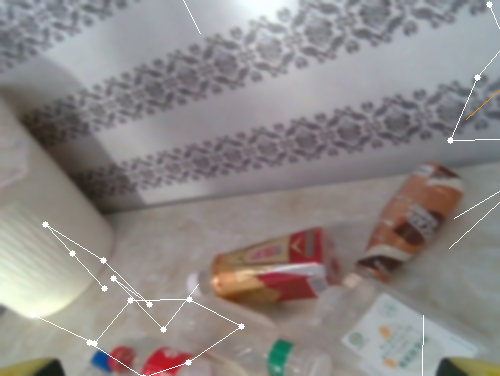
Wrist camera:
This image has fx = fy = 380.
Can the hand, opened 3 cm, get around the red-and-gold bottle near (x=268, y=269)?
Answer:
No.
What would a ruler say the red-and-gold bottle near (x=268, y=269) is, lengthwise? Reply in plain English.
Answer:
14.2 cm end to end.
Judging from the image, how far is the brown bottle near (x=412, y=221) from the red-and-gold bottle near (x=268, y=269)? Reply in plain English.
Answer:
Around 15.5 cm.
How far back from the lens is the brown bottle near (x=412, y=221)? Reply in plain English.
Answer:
Approximately 38.0 cm.
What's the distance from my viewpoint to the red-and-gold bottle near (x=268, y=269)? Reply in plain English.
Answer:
About 40.5 cm.
